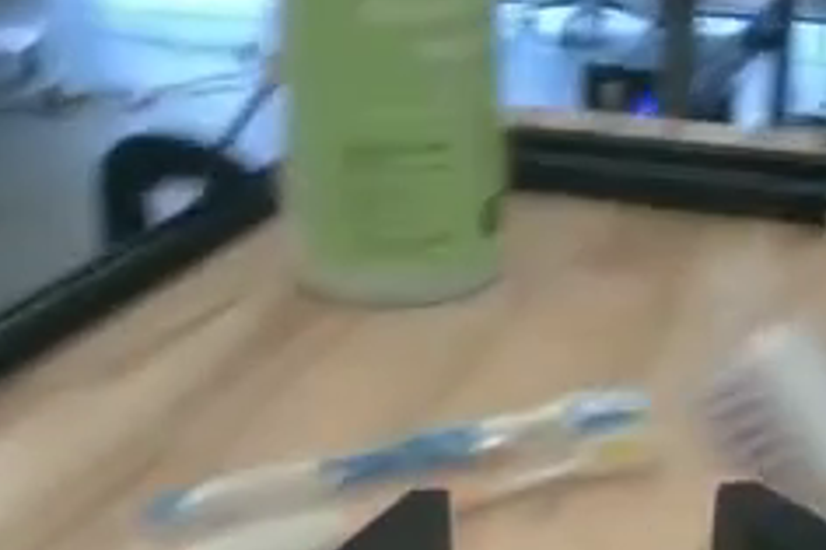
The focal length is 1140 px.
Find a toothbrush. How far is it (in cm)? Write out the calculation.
Position in the image: (285, 485)
Endpoints: (149, 518), (646, 402)
Size in the image = sqrt((646 - 149)**2 + (518 - 402)**2) = 510 px
Actual size ~ 18.2 cm
Distance = focal length * actual size / size in the image = 1140 * 18.2 / 510 = 40.7 cm
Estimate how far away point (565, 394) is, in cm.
46.3
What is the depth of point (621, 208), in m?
0.665
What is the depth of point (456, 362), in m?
0.487
